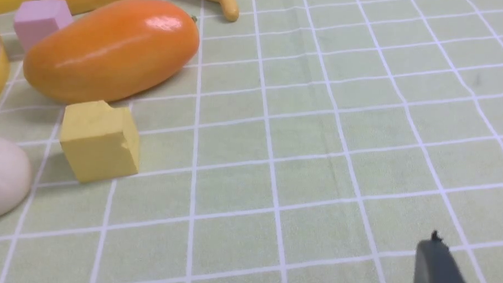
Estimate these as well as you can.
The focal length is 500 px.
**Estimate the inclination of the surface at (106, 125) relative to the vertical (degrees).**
Around 88 degrees.

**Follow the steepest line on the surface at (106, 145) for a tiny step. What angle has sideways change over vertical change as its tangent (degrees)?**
Around 3 degrees.

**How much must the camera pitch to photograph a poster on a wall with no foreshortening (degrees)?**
Around 42 degrees.

